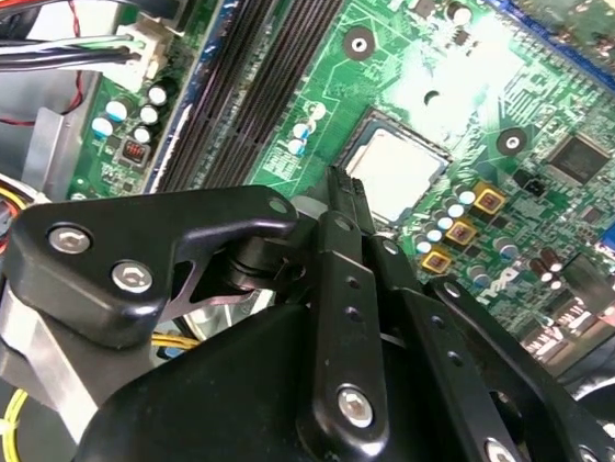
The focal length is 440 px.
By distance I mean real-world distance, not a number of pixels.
Going straight from the point at [55, 66] to the point at [417, 182] covers 136mm.
Looking at the point at [55, 66] and the point at [417, 182], the one further back is the point at [417, 182].
The depth of the point at [446, 183] is 189mm.
In camera coordinates, the point at [480, 104] has a depth of 171mm.
Along the depth axis, the point at [268, 62] lies beyond the point at [480, 431] by 92mm.
The range from the camera to the point at [64, 4] is 166mm.
